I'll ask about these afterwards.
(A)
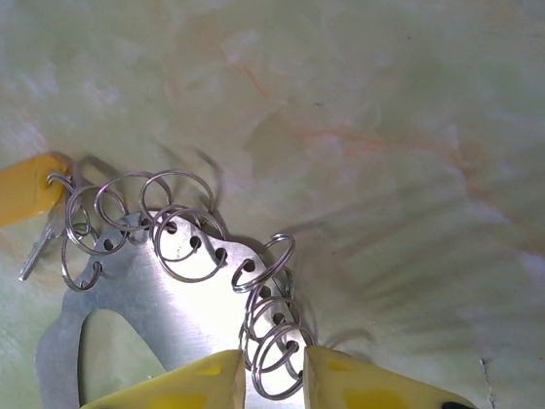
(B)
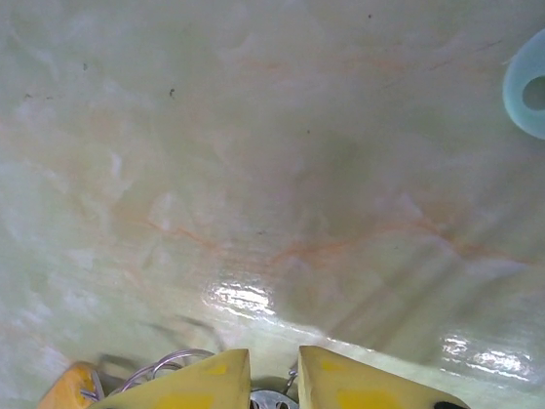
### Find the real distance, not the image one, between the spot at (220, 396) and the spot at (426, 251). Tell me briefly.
Roughly 5.6 cm in a straight line.

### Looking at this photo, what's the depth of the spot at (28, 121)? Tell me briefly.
Its depth is about 11.8 cm.

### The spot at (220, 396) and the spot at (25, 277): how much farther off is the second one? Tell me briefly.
7.0 cm more distance.

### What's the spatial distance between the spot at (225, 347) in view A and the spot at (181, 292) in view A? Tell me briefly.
About 2.4 cm.

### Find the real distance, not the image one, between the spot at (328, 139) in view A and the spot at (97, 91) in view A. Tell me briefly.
Estimated: 8.0 cm.

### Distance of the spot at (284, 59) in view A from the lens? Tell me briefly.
Looks like 11.3 cm.

